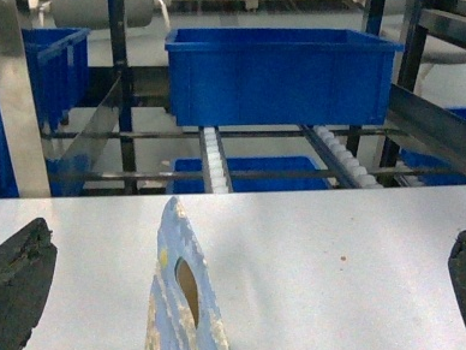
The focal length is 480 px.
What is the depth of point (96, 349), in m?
0.394
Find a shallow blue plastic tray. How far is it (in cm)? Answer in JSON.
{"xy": [238, 79], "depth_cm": 94.6}
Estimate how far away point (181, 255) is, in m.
0.285
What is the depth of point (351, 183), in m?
0.775
